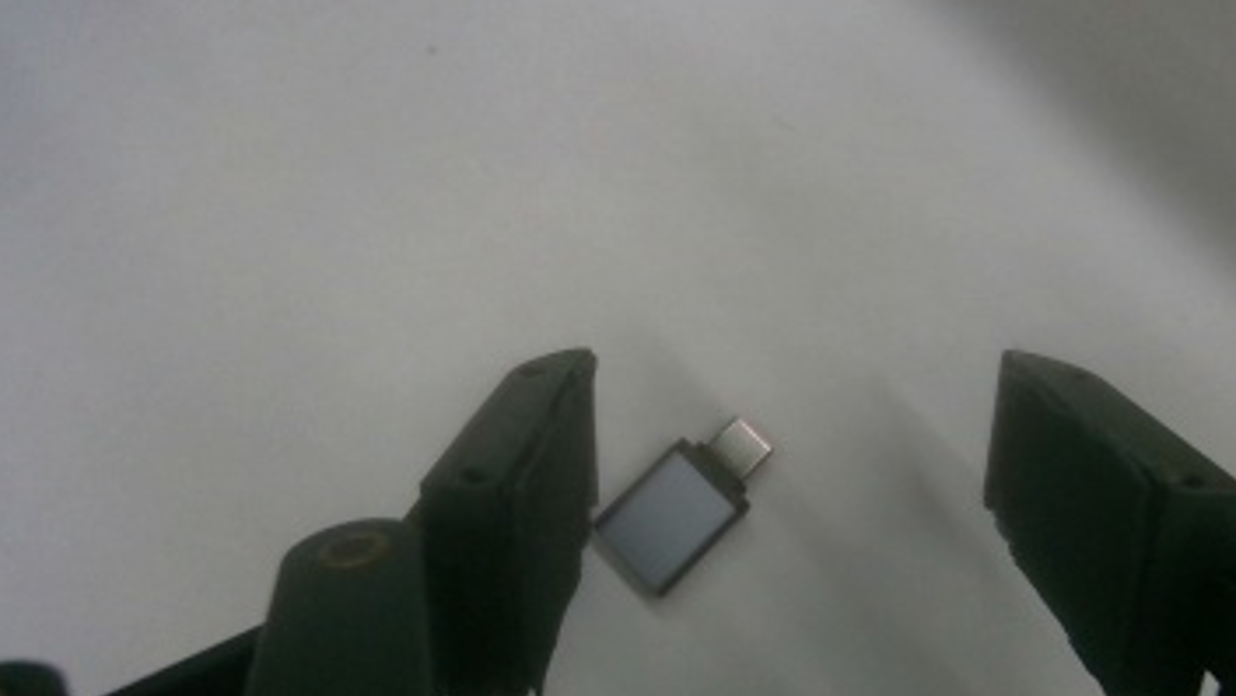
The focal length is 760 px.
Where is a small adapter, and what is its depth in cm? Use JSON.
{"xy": [677, 512], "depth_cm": 11.0}
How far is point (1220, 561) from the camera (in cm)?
6.6
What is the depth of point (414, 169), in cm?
12.6
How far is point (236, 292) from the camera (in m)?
0.119
